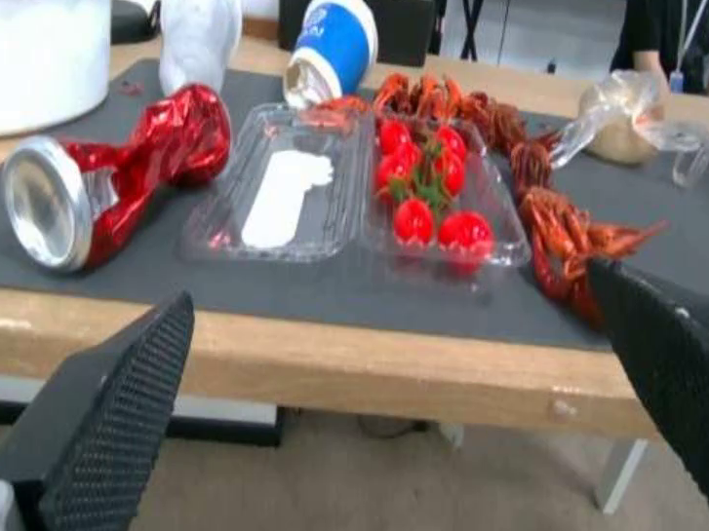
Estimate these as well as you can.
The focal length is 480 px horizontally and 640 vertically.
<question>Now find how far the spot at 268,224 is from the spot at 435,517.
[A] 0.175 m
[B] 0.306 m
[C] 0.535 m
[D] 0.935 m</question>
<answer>D</answer>
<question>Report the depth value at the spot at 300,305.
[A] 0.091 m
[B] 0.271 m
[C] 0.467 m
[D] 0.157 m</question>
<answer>B</answer>
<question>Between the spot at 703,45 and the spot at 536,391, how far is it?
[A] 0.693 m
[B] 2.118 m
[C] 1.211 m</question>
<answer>B</answer>
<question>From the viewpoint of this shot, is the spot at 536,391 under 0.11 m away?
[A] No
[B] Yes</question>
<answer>A</answer>
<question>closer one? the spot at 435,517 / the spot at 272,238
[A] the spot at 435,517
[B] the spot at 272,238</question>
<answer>B</answer>
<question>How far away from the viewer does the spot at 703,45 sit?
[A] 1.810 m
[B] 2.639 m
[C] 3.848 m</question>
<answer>A</answer>
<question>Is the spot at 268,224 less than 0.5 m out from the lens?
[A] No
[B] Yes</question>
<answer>B</answer>
